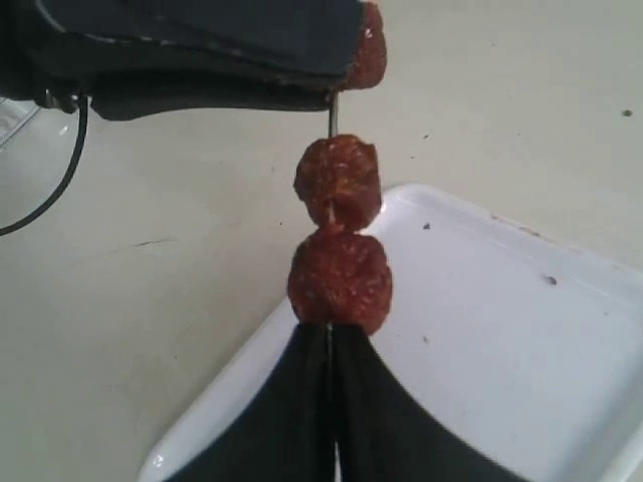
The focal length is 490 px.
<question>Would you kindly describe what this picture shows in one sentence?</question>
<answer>Wrinkled, reddish-brown pieces that look like dried fruit are threaded on a thin skewer between dark gripper parts, above a pale surface with a white tray on it.</answer>
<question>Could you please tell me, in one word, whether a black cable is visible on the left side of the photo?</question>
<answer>Yes</answer>
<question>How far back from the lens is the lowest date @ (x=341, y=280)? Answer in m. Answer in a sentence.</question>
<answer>That's 0.109 meters.</answer>
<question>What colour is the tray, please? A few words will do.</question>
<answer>The tray is white.</answer>
